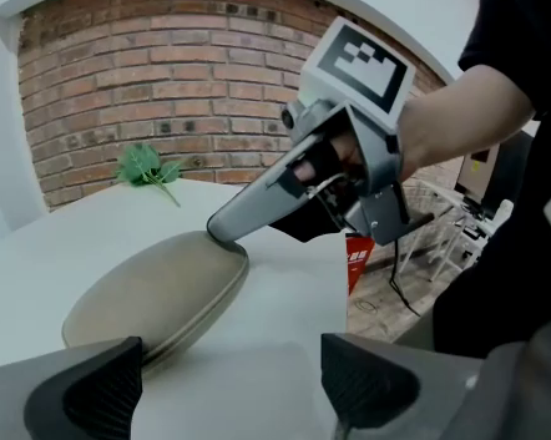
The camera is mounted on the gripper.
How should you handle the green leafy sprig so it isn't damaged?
Gently, by the stem.
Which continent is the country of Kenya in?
Kenya is in Africa.
What is the depth value of the point at (273,312)?
155 millimetres
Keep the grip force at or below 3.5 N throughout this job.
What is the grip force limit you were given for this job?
The grip force limit is 3.5 N.
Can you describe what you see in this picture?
A person's hand-held gripper is touching a rounded beige object on a white table, with a green leafy sprig near a brick wall behind it.
The point at (273,312) from the point at (150,185), distance?
473 millimetres
